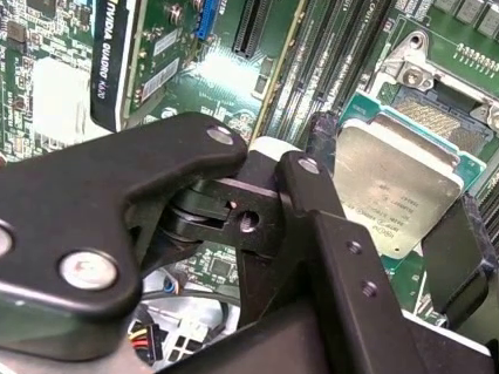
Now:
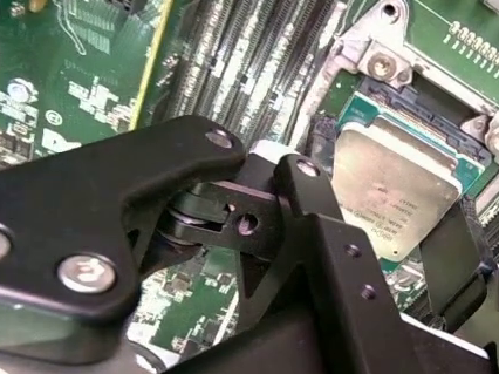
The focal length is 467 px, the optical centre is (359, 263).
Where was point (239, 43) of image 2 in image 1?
[315, 71]
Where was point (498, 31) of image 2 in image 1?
[489, 47]
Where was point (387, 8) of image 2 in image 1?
[414, 39]
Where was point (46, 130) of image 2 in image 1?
hidden
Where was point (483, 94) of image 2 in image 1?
[483, 90]
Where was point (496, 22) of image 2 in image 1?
[487, 42]
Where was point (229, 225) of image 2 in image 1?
on the gripper
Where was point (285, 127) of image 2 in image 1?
hidden
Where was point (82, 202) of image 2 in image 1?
on the gripper
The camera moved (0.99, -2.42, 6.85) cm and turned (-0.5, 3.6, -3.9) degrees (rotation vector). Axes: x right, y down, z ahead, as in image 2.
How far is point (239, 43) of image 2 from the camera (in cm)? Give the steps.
Match in image 1: (315, 71)
Lens distortion: small
With the camera's turn undone = (315, 71) rotated by (0.5, -3.6, 3.9) degrees = (298, 61)
Disparity in x = 298 - 239 = 59 px
Pixels from centre = 298 - 359 = -61 px
Depth = (focal length × move right - pixels from centre × move ahead) / disparity = (467 × 0.99 - (-61) × 6.85) / 59 = (462.33 - (-417.85)) / 59 = 880.18 / 59 = 14.9 cm
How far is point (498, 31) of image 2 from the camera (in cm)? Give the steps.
Match in image 1: (489, 47)
Lens distortion: small
With the camera's turn undone = (489, 47) rotated by (0.5, -3.6, 3.9) degrees = (473, 54)
Disparity in x = 473 - 498 = -25 px
Pixels from centre = 473 - 359 = 114 px
Depth = (focal length × move right - pixels from centre × move ahead) / disparity = (467 × 0.99 - 114 × 6.85) / (-25) = (462.33 - 780.9) / (-25) = -318.57 / (-25) = 12.7 cm
